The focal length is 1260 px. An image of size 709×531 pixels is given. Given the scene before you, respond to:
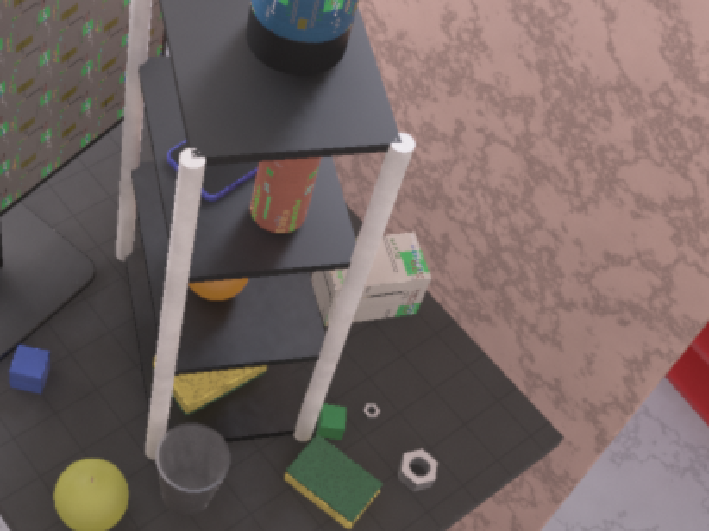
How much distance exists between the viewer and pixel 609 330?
1.642 m

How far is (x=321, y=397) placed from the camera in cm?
137.3

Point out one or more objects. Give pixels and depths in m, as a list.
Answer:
- cup [190,466]: 1.402 m
- nut [414,480]: 1.438 m
- box [385,283]: 1.502 m
- block [332,421]: 1.450 m

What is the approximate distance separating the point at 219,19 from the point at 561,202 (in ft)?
2.153

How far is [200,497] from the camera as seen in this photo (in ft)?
4.346

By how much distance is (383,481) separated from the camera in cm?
145.2

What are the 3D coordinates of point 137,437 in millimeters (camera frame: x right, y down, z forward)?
(-247, 195, 1422)

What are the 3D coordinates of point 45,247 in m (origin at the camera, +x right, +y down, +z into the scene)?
(-0.381, -0.022, 1.526)

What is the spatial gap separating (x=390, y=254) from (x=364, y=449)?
23.4 centimetres

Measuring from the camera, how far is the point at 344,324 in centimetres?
124.6

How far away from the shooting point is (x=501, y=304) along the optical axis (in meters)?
1.800

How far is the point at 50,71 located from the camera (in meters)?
1.290

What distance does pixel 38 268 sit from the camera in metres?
1.508
